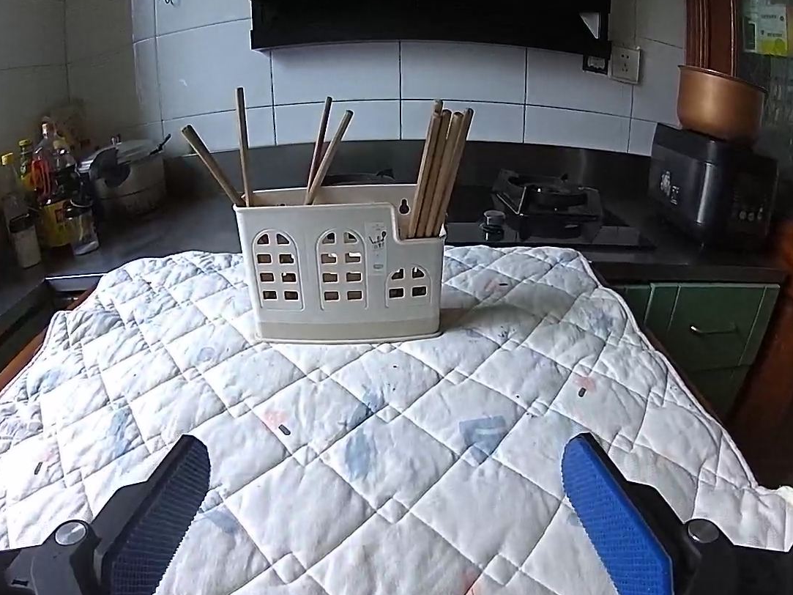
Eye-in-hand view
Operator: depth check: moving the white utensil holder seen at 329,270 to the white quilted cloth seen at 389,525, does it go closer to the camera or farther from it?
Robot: closer
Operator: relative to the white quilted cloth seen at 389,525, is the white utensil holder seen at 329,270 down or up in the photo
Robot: up
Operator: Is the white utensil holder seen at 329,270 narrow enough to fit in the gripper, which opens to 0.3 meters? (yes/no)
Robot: yes
